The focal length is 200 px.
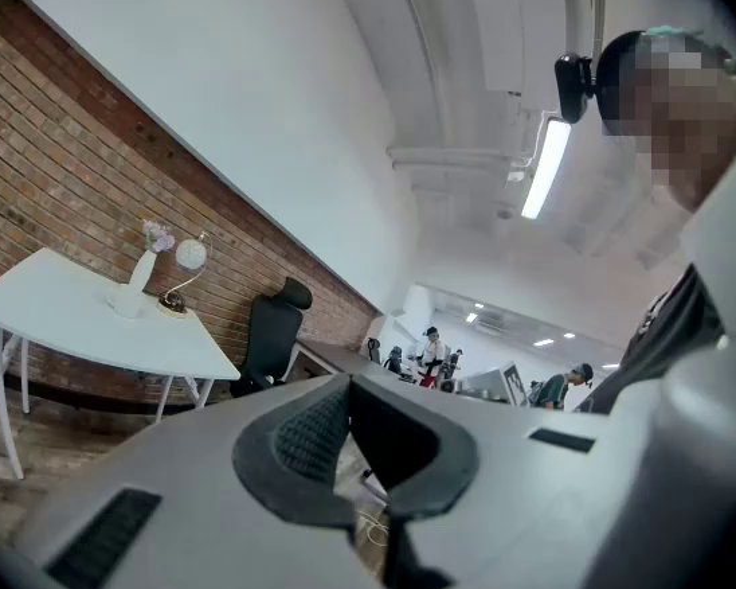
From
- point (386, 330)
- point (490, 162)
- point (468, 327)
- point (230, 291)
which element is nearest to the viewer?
point (230, 291)

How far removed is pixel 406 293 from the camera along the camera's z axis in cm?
320.5

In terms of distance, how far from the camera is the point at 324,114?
3.340 feet

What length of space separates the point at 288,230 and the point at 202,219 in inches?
19.59

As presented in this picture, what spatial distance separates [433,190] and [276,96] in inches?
93.26

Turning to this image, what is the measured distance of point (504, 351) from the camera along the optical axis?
5107 millimetres

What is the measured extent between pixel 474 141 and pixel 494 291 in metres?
2.045

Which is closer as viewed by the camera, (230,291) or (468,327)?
(230,291)

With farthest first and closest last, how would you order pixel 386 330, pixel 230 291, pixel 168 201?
pixel 386 330, pixel 230 291, pixel 168 201

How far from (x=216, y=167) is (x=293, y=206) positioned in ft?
1.653

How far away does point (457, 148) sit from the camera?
5.193ft

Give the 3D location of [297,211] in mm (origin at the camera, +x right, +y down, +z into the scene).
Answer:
(-438, -516, 1155)

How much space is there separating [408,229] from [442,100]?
178.0 centimetres

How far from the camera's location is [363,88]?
1186 millimetres

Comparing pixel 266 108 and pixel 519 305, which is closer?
pixel 266 108

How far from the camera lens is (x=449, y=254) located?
3224 millimetres

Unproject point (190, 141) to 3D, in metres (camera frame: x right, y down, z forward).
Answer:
(-0.720, -0.613, 0.509)

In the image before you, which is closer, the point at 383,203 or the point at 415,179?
the point at 383,203

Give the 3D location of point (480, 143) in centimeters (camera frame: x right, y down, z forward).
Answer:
(121.3, -154.0, 166.3)

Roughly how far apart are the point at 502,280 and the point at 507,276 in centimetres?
9.2

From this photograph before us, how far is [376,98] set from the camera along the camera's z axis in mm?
1361

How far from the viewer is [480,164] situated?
1.592 meters

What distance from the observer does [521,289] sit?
105.02 inches
